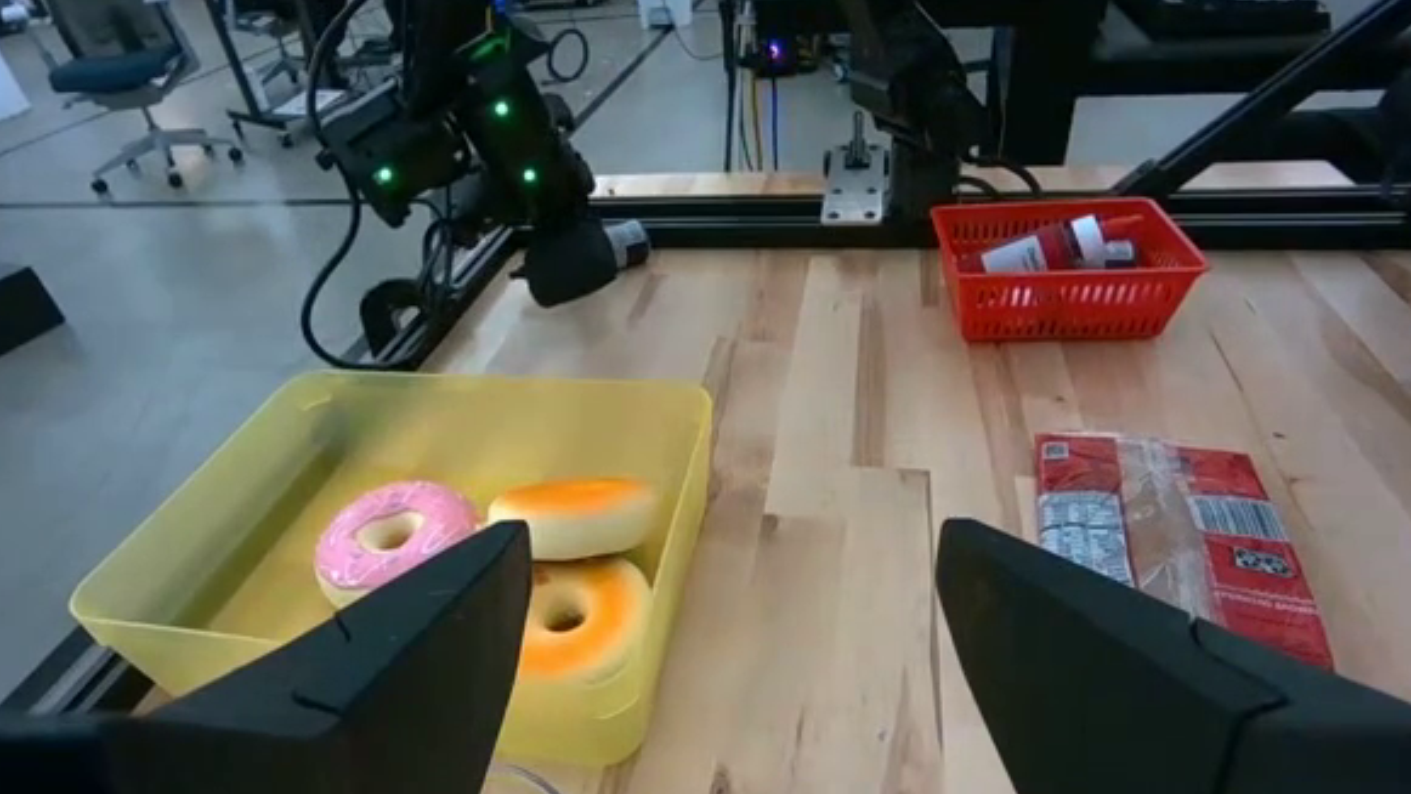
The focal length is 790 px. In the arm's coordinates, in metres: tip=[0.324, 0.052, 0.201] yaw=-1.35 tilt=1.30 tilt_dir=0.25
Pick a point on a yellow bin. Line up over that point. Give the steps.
Yellow bin: at (178, 603)
Going straight down, the gripper lands: below the picture
Gap right in the picture ≈ -0.272 m
Gap up in the picture ≈ 0.175 m
Picture right, in the arm's axes = (cos(yaw), sin(yaw)) = (cos(-1.35), sin(-1.35)) = (0.219, -0.976)
Picture up, in the arm's axes = (-sin(yaw), cos(yaw)) = (0.976, 0.219)
Move = gap right × picture right + gap up × picture up = -0.272 × (0.219, -0.976) + 0.175 × (0.976, 0.219) = (0.111, 0.304) m
Target = tip + move = (0.324, 0.052) + (0.111, 0.304) = (0.435, 0.356) m
Length of the move = √(0.111² + 0.304²) = 0.324 m
Lined up already (within 0.02 m)? 0.324 ≥ 0.02, so no
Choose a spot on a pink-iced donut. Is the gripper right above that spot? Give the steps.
Pink-iced donut: at (389, 537)
Going straight down, the gripper lands: below the picture
Gap right in the picture ≈ -0.178 m
Gap up in the picture ≈ 0.213 m
Picture right, in the arm's axes = (cos(yaw), sin(yaw)) = (cos(-1.35), sin(-1.35)) = (0.219, -0.976)
Picture up, in the arm's axes = (-sin(yaw), cos(yaw)) = (0.976, 0.219)
Move = gap right × picture right + gap up × picture up = -0.178 × (0.219, -0.976) + 0.213 × (0.976, 0.219) = (0.169, 0.220) m
Target = tip + move = (0.324, 0.052) + (0.169, 0.220) = (0.493, 0.272) m
Length of the move = √(0.169² + 0.220²) = 0.277 m
Lined up (within 0.02 m)? 0.277 ≥ 0.02, so no
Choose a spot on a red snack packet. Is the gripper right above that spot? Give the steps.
Red snack packet: at (1183, 537)
Going straight down, the gripper lands: below the picture
Gap right in the picture ≈ 0.207 m
Gap up in the picture ≈ 0.181 m
Picture right, in the arm's axes = (cos(yaw), sin(yaw)) = (cos(-1.35), sin(-1.35)) = (0.219, -0.976)
Picture up, in the arm's axes = (-sin(yaw), cos(yaw)) = (0.976, 0.219)
Move = gap right × picture right + gap up × picture up = 0.207 × (0.219, -0.976) + 0.181 × (0.976, 0.219) = (0.222, -0.162) m
Target = tip + move = (0.324, 0.052) + (0.222, -0.162) = (0.546, -0.110) m
Length of the move = √(0.222² + (-0.162)²) = 0.275 m
Lined up (within 0.02 m)? 0.275 ≥ 0.02, so no
